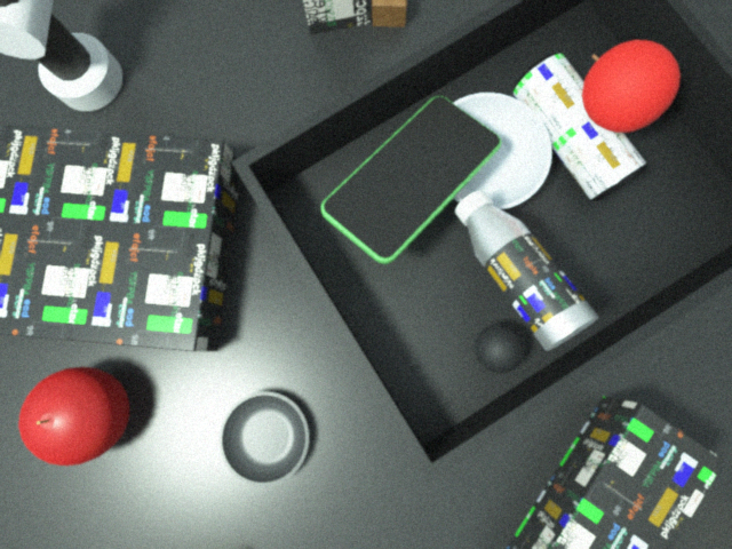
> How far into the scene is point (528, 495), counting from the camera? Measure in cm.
Roughly 43.3 centimeters.
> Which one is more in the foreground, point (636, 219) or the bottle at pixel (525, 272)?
The bottle at pixel (525, 272).
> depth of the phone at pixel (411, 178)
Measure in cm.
Roughly 41.6 centimeters.
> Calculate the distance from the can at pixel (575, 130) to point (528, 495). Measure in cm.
Roughly 32.4 centimeters.
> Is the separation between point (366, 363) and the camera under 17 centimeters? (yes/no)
No.
